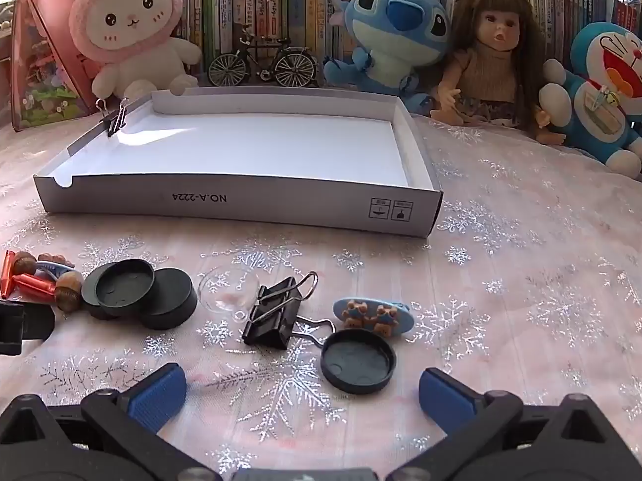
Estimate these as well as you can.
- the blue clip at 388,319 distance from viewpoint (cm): 16.9
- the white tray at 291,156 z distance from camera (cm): 30.9
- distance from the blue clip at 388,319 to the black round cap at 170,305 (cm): 10.3
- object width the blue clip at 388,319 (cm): 1.5
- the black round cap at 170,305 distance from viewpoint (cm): 16.7
